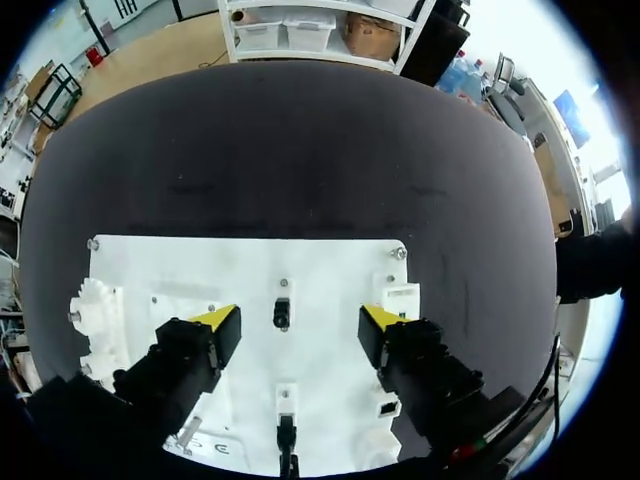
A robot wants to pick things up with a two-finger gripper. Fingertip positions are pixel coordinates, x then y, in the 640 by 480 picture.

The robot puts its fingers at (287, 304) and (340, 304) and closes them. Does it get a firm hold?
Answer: No

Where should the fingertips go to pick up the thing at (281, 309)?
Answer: [[258, 310], [306, 310]]

